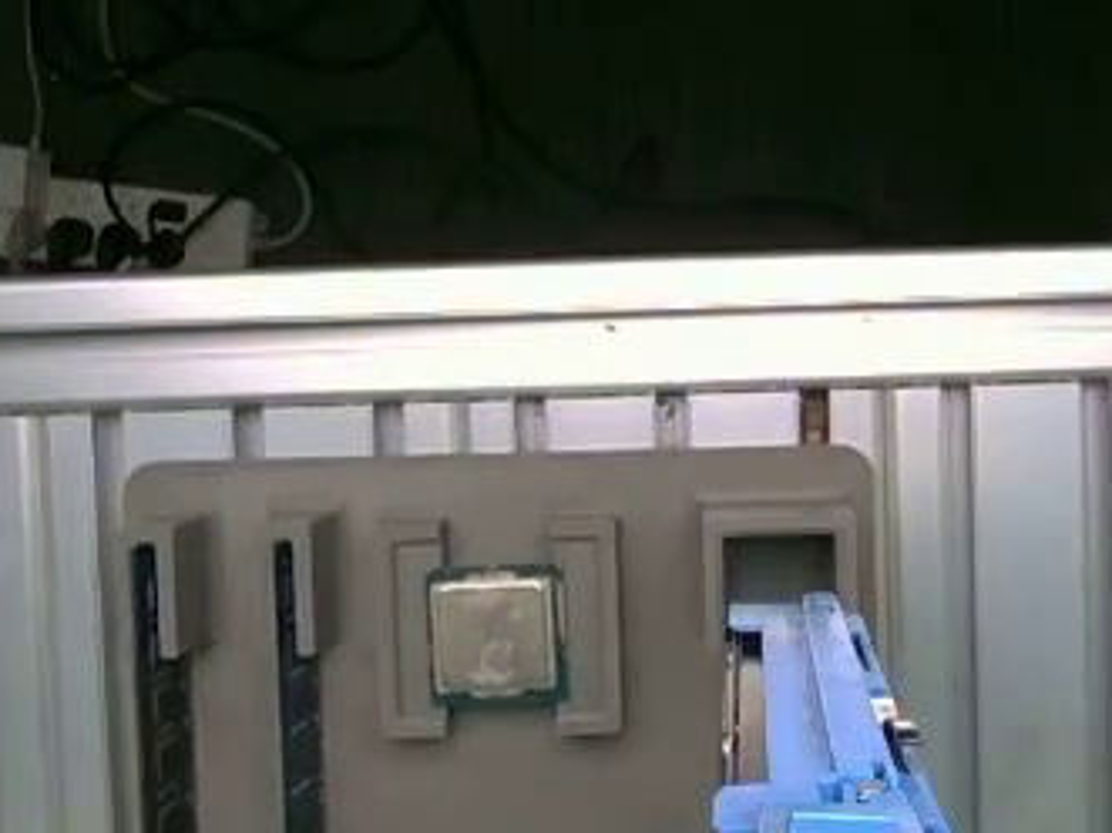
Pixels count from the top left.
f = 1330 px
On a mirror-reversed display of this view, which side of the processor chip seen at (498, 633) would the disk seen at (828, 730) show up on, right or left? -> left
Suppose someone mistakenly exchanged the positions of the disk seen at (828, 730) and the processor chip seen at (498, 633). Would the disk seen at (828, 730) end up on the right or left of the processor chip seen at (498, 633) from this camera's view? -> left
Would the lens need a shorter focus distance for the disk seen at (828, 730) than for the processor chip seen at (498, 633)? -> yes
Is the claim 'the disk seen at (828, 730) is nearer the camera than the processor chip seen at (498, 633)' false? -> no
